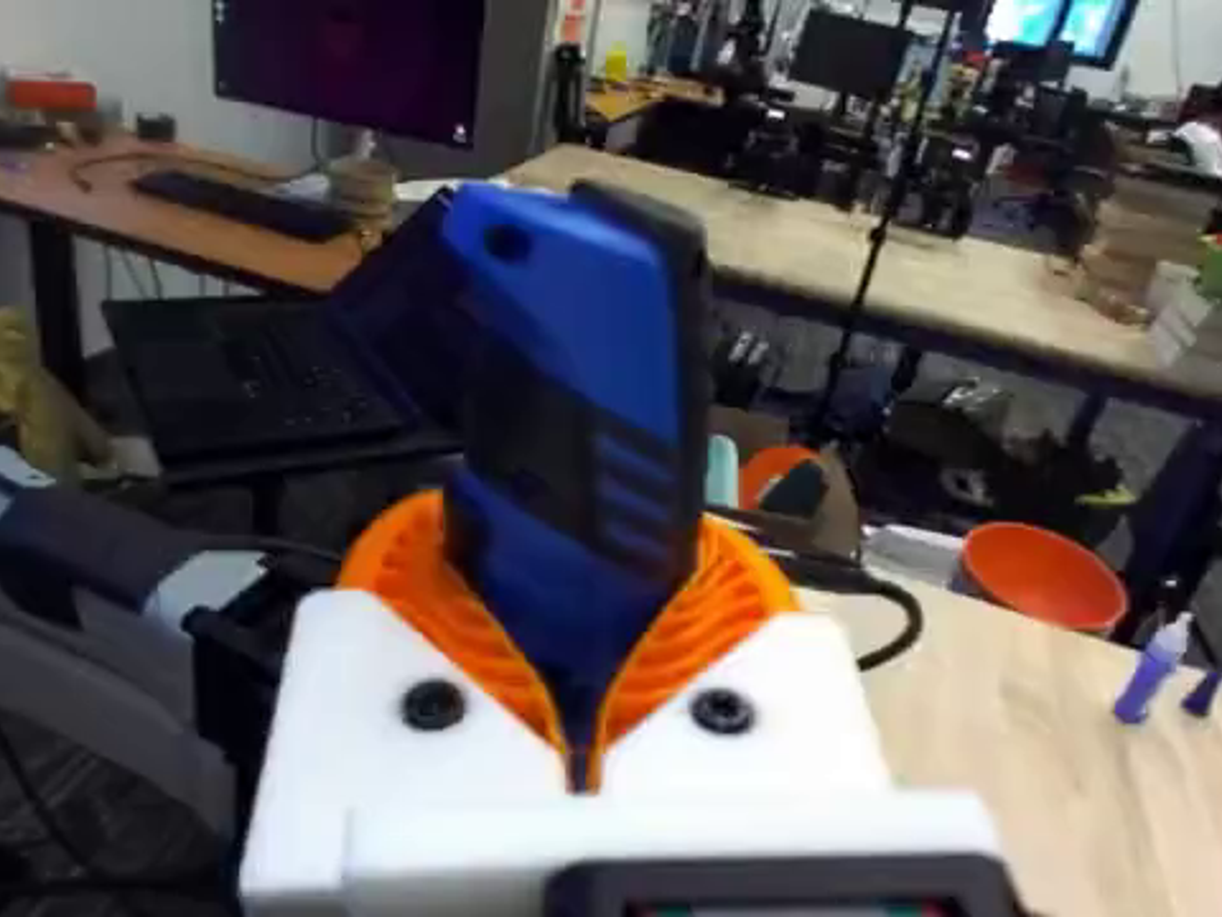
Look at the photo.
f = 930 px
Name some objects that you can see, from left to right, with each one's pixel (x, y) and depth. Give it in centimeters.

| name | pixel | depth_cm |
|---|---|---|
| black keyboard | [299, 380] | 87.9 |
| black keyboard | [304, 220] | 160.0 |
| black laptop | [388, 352] | 92.5 |
| black computer monitor | [395, 67] | 163.6 |
| cardboard box | [836, 523] | 95.3 |
| black computer monitor | [846, 54] | 378.9 |
| orange bowl | [1039, 574] | 88.4 |
| purple glue bottle | [1167, 648] | 66.5 |

